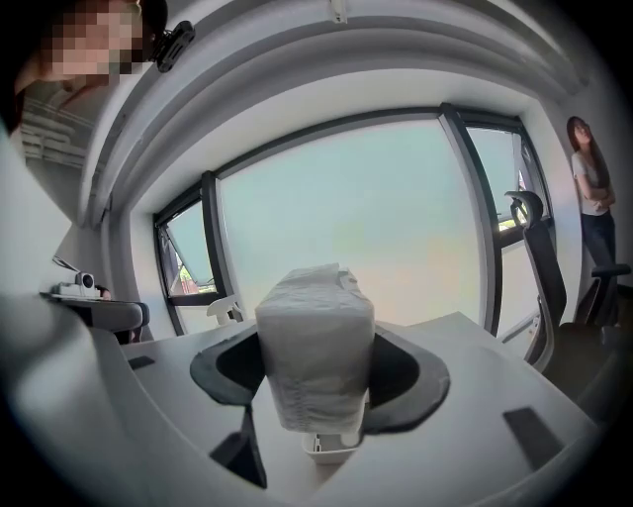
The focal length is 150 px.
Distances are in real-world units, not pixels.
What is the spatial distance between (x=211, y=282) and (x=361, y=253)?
4.637 feet

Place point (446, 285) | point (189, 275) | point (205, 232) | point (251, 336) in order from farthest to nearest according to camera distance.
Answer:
point (189, 275) → point (205, 232) → point (446, 285) → point (251, 336)

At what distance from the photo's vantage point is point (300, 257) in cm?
87.4

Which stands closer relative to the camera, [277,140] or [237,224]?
[277,140]

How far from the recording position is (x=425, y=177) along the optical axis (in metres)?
0.69

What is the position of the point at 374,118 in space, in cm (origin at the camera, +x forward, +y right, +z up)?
(66.4, 32.9, 75.0)

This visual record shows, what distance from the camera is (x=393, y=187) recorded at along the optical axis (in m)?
0.74

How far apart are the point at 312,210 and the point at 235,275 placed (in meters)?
0.69

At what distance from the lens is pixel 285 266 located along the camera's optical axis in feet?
2.95

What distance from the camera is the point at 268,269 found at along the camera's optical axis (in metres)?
0.92

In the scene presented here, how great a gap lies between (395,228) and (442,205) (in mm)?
325

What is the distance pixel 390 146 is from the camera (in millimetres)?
727

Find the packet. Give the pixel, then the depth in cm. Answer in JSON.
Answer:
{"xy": [316, 342], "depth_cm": 7.1}

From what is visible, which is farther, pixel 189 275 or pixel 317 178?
pixel 189 275

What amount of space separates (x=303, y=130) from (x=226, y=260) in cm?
97.0

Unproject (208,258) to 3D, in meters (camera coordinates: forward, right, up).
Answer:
(1.190, -0.999, -0.093)

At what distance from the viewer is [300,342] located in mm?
72

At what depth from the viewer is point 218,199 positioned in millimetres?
933
